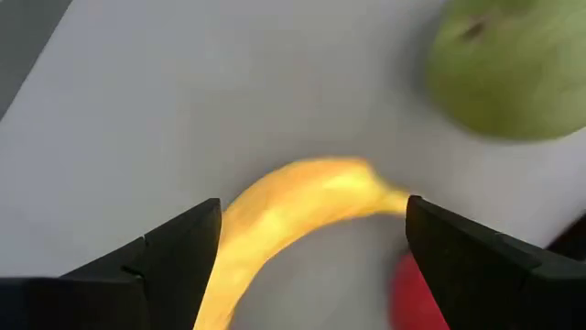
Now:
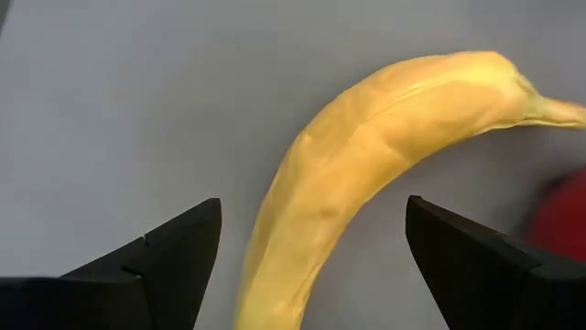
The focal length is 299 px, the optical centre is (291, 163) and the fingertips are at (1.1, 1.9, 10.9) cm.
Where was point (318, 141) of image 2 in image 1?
[243, 212]
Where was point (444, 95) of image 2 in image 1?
[327, 190]
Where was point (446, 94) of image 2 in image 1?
[328, 189]
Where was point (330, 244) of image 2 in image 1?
[244, 286]
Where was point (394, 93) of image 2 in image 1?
[296, 185]
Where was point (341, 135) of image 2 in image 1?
[258, 211]
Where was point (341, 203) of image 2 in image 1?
[253, 258]
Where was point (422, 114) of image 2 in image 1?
[312, 201]
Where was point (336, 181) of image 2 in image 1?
[251, 242]
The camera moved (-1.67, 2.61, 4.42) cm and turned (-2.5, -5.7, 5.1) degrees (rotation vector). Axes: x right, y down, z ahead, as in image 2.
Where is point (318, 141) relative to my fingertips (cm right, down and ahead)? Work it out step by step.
Match in image 1: (243, 212)
Lens distortion: small
Without the rotation = (243, 212) rotated by (2.5, 5.7, -5.1) degrees = (277, 201)
Shift in y = 201 − 141 = 60 px
Pixels from centre = 201 − 163 = 38 px
Depth = (focal length × move down − pixels from centre × move ahead) ÷ shift = (299 × 2.61 − 38 × 4.42) ÷ 60 = (780.39 − 167.96) ÷ 60 = 612.43 ÷ 60 = 10.2 cm
Right of the camera = (x − centre x) × depth ÷ focal length = (318 − 291) × 10.2 ÷ 299 = 0.9 cm
Down from the camera = (y − centre y) × depth ÷ focal length = (141 − 163) × 10.2 ÷ 299 = -0.8 cm
From the fingertips = (right, down, depth) − fingertips = (0.9, -0.8, 10.2) − (1.1, 1.9, 10.9) = (-0.2, -2.7, -0.7) cm
Between the fingers? no
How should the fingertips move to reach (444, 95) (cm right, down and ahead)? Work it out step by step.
Match in image 1: (327, 190)
Lens distortion: small
Without the rotation = (327, 190) rotated by (2.5, 5.7, -5.1) degrees = (359, 173)
Shift in x = 359 − 444 = -85 px
Pixels from centre = 359 − 291 = 68 px
Depth = (focal length × move right − pixels from centre × move ahead) ÷ shift = (299 × (-1.67) − 68 × 4.42) ÷ (-85) = (-499.33 − 300.56) ÷ (-85) = -799.89 ÷ (-85) = 9.4 cm
Right of the camera = (x − centre x) × depth ÷ focal length = (444 − 291) × 9.4 ÷ 299 = 4.8 cm
Down from the camera = (y − centre y) × depth ÷ focal length = (95 − 163) × 9.4 ÷ 299 = -2.1 cm
From the fingertips = (right, down, depth) − fingertips = (4.8, -2.1, 9.4) − (1.1, 1.9, 10.9) = (3.7, -4.0, -1.5) cm
Between the fingers? no
